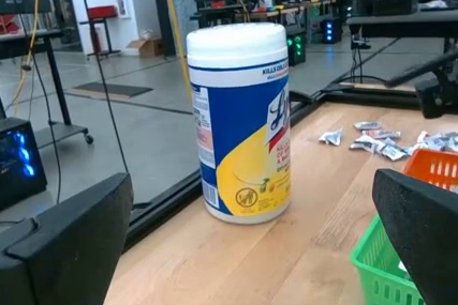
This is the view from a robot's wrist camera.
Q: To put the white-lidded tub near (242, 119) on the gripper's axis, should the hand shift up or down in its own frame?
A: Down.
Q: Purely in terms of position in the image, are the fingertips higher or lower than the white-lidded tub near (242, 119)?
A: Lower.
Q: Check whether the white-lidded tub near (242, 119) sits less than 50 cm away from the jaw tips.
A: Yep.
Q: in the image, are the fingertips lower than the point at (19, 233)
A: Nope.
